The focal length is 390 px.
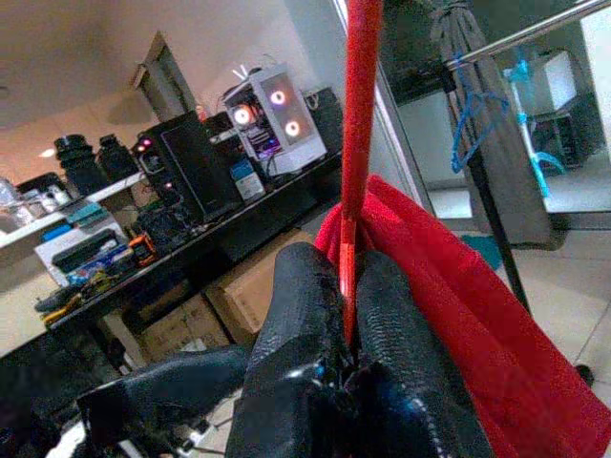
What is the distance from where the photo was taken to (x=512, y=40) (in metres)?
0.653

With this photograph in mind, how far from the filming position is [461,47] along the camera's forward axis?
1.276 m

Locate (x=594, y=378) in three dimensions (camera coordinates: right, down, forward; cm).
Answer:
(70.0, 37.3, 92.9)

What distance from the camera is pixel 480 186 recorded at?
79.5 cm

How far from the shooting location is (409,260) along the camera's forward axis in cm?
10.7

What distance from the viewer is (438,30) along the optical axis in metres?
1.309

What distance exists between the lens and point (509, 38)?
2.144ft

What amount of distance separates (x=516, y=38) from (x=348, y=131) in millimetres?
728

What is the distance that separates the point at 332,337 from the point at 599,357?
3.931ft

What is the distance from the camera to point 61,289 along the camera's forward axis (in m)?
1.277

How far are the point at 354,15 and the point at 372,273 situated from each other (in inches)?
1.86

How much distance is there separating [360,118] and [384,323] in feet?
0.120

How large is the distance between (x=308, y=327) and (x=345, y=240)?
0.030 m

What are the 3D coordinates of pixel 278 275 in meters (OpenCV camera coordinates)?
(-0.005, 0.010, 0.076)

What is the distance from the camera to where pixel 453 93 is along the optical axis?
2.556ft

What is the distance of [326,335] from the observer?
0.206 feet

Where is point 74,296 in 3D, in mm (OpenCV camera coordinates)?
(-748, 237, 1261)
